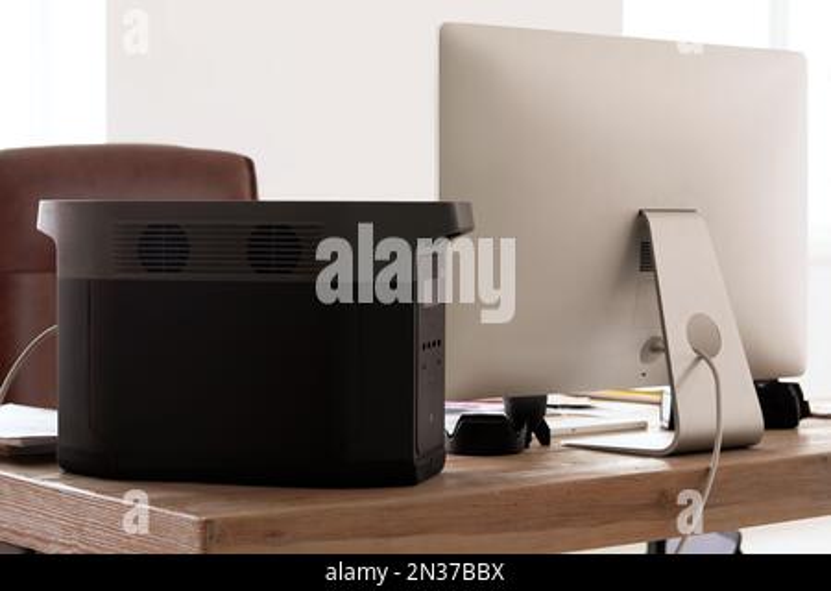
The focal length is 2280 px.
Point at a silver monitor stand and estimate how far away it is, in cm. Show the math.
Location: (684, 364)
Edge pixels: (687, 211), (697, 451)
Apparent span = √((697 − 687)² + (451 − 211)²) = 240 px
True span ≈ 27.9 cm
Distance = focal length × true span / apparent span = 2280 × 27.9 / 240 = 265.1 cm
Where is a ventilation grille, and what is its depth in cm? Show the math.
Location: (216, 250)
Edge pixels: (113, 248), (316, 248)
Apparent span = 316 − 113 = 203 px
True span ≈ 20.4 cm
Distance = focal length × true span / apparent span = 2280 × 20.4 / 203 = 229.1 cm
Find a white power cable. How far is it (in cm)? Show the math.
Location: (715, 449)
Edge pixels: (682, 553), (711, 359)
Apparent span = √((711 − 682)² + (553 − 359)²) = 196 px
True span ≈ 21.5 cm
Distance = focal length × true span / apparent span = 2280 × 21.5 / 196 = 250.1 cm
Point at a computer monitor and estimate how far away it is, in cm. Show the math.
Location: (599, 198)
Edge pixels: (514, 28), (758, 438)
Apparent span = √((758 − 514)² + (438 − 28)²) = 477 px
True span ≈ 55.3 cm
Distance = focal length × true span / apparent span = 2280 × 55.3 / 477 = 264.3 cm
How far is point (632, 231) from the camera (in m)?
2.662
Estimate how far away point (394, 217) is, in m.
2.274
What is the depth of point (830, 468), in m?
2.642
